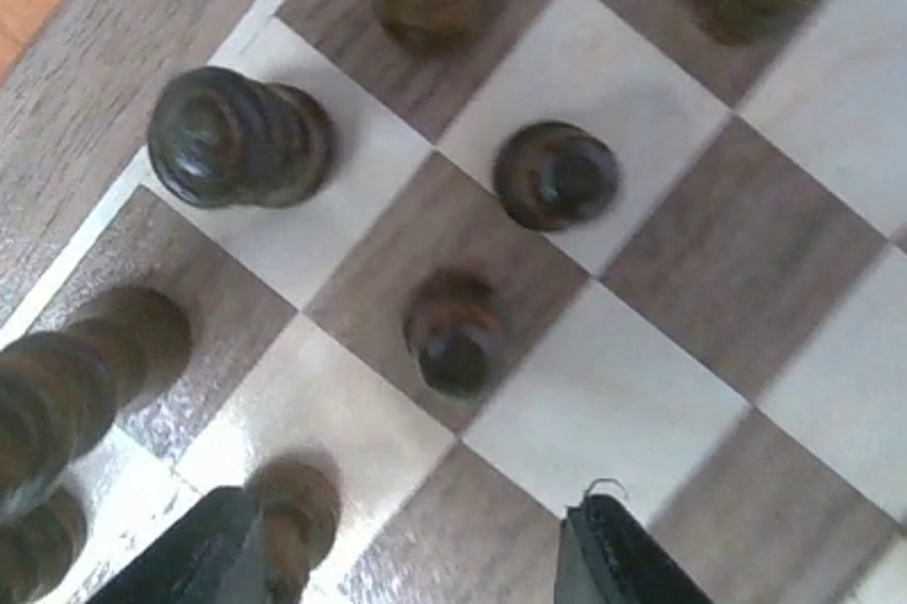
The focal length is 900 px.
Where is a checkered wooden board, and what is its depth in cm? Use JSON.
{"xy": [835, 343], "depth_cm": 12.9}
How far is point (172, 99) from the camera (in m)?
0.083
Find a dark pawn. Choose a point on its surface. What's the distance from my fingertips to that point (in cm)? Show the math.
Where the fingertips would meet: pixel (418, 543), depth ≈ 9.5 cm
Dark pawn: pixel (233, 137), depth ≈ 8.1 cm
Ahead = object depth − fingertip depth = 8.1 − 9.5 = -1.4 cm
Right of the fingertips ≈ -1.7 cm
Down from the fingertips ≈ -4.2 cm
Straight-line distance = √(ahead² + right² + down²) = √((-1.4)² + (-1.7)² + (-4.2)²) = 4.7 cm
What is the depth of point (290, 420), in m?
0.132
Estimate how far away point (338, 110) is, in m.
0.128
